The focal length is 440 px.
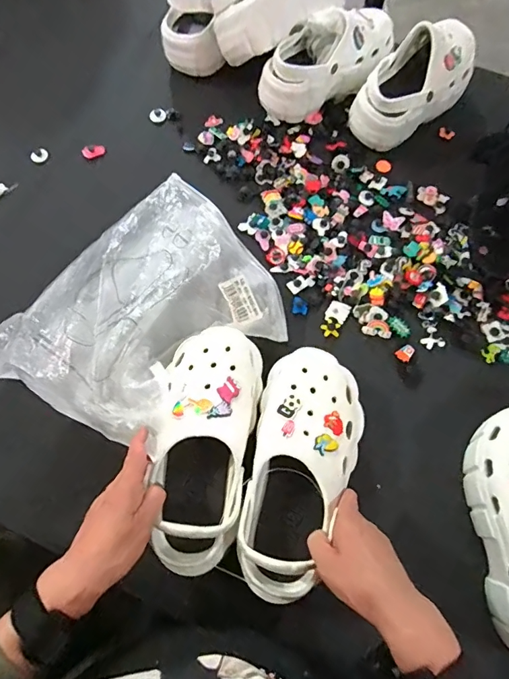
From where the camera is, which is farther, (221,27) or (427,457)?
(221,27)

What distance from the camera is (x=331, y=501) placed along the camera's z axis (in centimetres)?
44.4

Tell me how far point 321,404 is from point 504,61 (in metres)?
2.27

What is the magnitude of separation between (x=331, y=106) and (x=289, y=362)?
49.4cm

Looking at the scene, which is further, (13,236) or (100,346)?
(13,236)

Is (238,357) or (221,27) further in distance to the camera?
(221,27)

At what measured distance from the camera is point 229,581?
1.548 ft

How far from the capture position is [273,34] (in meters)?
0.67

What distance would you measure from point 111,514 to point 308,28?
725 millimetres

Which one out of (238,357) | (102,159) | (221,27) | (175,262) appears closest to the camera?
(238,357)

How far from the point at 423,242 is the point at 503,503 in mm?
361

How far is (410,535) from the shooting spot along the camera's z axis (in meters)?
0.53

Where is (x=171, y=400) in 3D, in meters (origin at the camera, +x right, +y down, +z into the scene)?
(-0.093, 0.068, 0.491)

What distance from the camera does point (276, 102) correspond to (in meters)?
0.70

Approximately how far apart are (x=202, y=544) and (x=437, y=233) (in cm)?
53.1

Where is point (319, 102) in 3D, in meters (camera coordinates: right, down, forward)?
(0.105, -0.384, 0.716)

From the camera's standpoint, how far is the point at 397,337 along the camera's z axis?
594 mm

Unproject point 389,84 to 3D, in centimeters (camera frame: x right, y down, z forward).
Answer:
(20.6, -38.9, 67.3)

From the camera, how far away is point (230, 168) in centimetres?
70.5

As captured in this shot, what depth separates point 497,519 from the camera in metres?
0.46

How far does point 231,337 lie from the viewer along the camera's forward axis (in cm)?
52.7

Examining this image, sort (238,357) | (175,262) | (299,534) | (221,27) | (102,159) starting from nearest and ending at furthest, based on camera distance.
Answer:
1. (299,534)
2. (238,357)
3. (175,262)
4. (221,27)
5. (102,159)

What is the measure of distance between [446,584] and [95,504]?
0.41 metres
